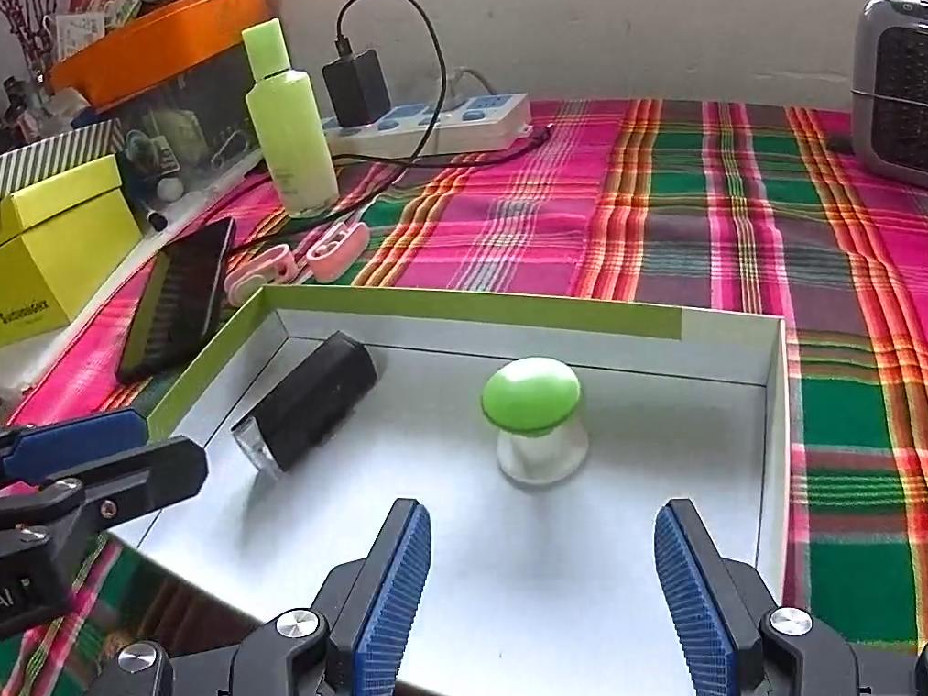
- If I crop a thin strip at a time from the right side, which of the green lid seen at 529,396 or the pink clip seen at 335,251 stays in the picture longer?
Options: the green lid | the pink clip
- the pink clip
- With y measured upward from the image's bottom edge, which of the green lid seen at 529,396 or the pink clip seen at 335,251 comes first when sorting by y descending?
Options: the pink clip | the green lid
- the pink clip
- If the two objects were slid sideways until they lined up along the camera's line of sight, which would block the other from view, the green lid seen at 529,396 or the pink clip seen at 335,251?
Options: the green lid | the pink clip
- the green lid
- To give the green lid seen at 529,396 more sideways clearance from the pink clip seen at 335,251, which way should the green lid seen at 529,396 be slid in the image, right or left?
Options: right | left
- right
